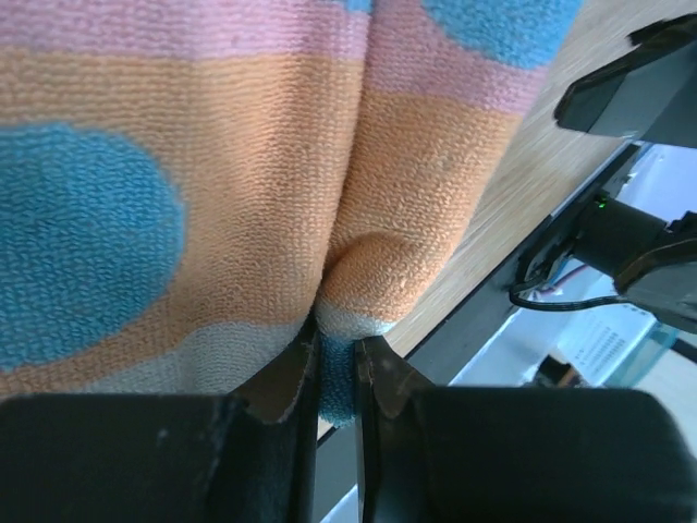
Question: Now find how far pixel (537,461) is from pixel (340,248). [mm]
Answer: The distance is about 89 millimetres.

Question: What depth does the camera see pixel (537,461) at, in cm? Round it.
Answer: It's roughly 3 centimetres from the lens.

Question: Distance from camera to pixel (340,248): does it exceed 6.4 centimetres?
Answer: Yes

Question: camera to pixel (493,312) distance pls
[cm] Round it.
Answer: Its depth is about 37 centimetres.

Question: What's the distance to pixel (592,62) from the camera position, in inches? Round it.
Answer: 10 inches, roughly.

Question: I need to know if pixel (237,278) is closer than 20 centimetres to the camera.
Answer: Yes

